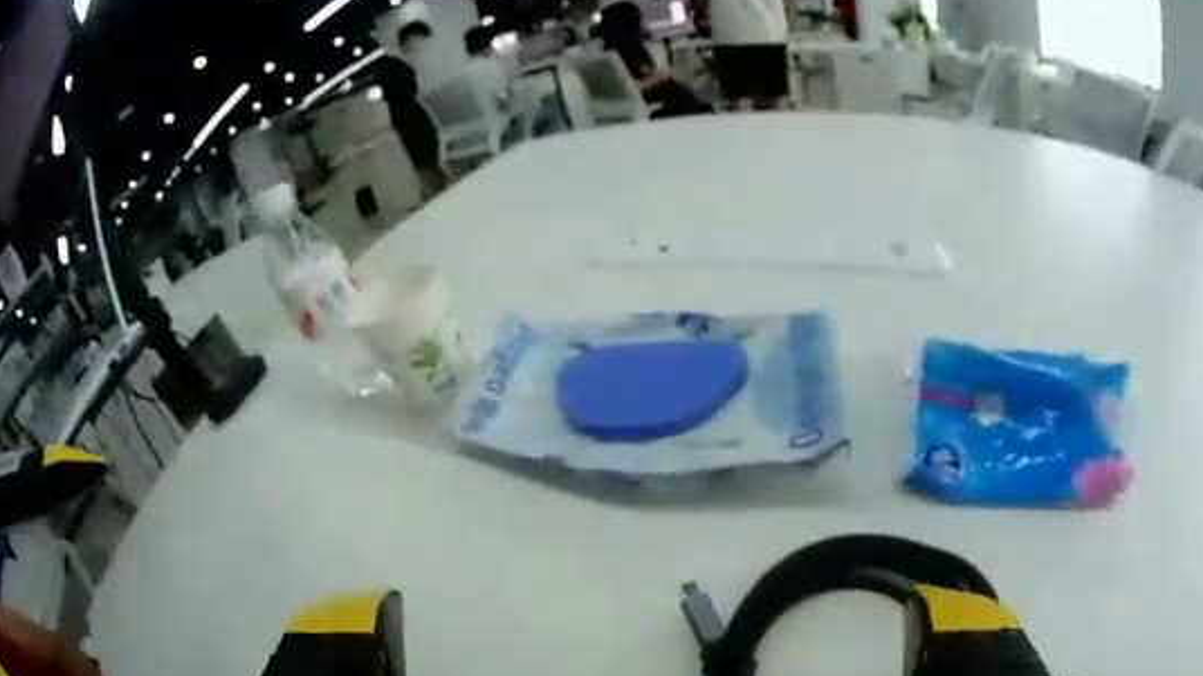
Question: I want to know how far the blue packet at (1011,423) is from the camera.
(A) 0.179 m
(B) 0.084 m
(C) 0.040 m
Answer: (A) 0.179 m

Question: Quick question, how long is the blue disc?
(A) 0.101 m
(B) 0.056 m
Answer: (A) 0.101 m

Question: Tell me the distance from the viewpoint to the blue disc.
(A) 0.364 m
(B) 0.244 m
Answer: (B) 0.244 m

